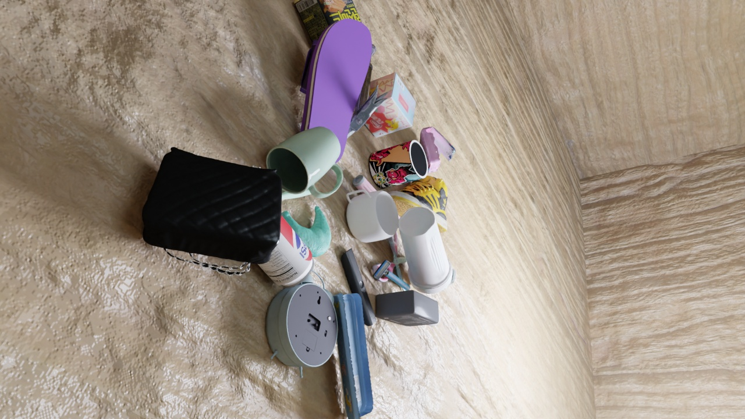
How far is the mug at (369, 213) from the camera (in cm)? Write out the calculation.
Opposite edges: (345, 216), (398, 216)
Physical span across the line of sight ≈ 10.1 cm
Span in the image = 398 - 345 = 53 px
Focal length ≈ 530 px
Distance from the camera = focal length · physical span / span in the image = 530 · 10.1 / 53 = 101.0 cm
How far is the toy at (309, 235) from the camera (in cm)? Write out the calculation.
Opposite edges: (285, 210), (319, 256)
Physical span across the line of sight ≈ 9.3 cm
Span in the image = √((319 - 285)² + (256 - 210)²) = 57 px
Distance from the camera = focal length · physical span / span in the image = 530 · 9.3 / 57 = 86.5 cm
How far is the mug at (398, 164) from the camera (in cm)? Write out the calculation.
Opposite edges: (370, 173), (426, 157)
Physical span across the line of sight ≈ 12.6 cm
Span in the image = √((426 - 370)² + (173 - 157)²) = 58 px
Distance from the camera = focal length · physical span / span in the image = 530 · 12.6 / 58 = 115.1 cm
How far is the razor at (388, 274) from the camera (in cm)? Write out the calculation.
Opposite edges: (373, 273), (410, 287)
Physical span across the line of sight ≈ 7.9 cm
Span in the image = √((410 - 373)² + (287 - 273)²) = 40 px
Distance from the camera = focal length · physical span / span in the image = 530 · 7.9 / 40 = 104.7 cm
